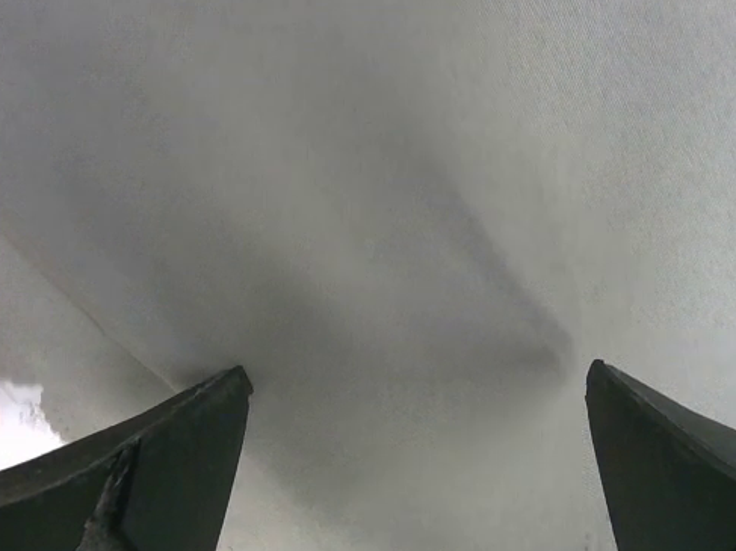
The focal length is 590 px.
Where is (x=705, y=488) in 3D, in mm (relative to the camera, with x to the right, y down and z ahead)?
(50, 31, 81)

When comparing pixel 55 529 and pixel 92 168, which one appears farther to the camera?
pixel 92 168

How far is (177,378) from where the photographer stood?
0.503 feet

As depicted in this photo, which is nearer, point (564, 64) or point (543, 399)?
point (564, 64)

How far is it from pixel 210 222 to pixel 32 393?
7.0 cm

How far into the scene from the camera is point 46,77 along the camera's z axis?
4.88 inches

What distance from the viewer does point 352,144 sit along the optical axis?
13.0 cm

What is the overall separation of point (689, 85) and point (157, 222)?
0.121 metres

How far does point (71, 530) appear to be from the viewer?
7.7cm

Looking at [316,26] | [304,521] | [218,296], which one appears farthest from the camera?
[304,521]

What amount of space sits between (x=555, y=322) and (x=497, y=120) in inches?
2.10

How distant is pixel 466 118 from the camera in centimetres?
12.8

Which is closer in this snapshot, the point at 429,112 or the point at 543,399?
the point at 429,112

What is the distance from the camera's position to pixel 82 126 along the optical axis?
0.419ft

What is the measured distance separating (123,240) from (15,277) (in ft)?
0.096

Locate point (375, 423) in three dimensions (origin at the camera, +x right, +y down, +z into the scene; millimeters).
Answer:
(2, 40, 159)

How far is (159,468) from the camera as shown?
0.330ft

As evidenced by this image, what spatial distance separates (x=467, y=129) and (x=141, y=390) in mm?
105

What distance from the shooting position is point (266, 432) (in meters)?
0.161

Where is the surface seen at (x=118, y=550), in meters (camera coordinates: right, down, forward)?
(-0.036, 0.040, 0.087)

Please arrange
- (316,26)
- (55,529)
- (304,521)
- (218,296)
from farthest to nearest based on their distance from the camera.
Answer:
(304,521)
(218,296)
(316,26)
(55,529)

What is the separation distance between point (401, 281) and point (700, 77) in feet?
0.265

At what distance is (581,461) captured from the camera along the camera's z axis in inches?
6.51
